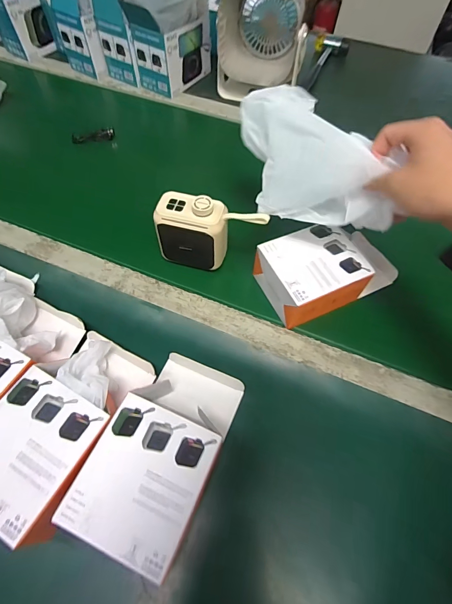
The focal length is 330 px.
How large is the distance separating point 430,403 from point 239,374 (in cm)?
21.9

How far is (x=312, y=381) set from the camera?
376 millimetres

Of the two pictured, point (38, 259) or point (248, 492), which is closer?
point (248, 492)

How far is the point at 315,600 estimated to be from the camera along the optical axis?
0.996 ft

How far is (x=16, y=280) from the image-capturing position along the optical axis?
423mm

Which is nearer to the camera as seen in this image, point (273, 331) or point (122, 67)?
point (273, 331)

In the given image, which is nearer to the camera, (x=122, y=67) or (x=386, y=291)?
(x=386, y=291)

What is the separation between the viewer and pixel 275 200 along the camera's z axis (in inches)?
14.44

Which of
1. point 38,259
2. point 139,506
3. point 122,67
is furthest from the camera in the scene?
point 122,67

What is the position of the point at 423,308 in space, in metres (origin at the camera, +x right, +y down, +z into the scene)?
(0.263, 0.009, 0.435)

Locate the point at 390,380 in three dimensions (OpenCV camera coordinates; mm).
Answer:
(193, 92, 384)

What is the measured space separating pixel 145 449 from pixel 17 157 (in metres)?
0.706

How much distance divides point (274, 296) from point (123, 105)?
640 millimetres

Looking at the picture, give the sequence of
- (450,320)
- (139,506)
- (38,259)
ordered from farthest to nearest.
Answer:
(38,259), (450,320), (139,506)

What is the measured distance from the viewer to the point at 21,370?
12.29 inches

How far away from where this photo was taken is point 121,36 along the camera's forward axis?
25.25 inches

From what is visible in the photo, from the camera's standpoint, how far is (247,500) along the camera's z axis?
1.095 feet

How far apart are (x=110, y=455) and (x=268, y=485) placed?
0.550 ft

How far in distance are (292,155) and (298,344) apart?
0.710 feet

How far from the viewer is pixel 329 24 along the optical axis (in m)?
2.044

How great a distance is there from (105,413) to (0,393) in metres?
0.101

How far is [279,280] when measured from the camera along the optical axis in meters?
0.384

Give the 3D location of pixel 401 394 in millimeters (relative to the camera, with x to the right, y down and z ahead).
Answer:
(202, 106, 376)
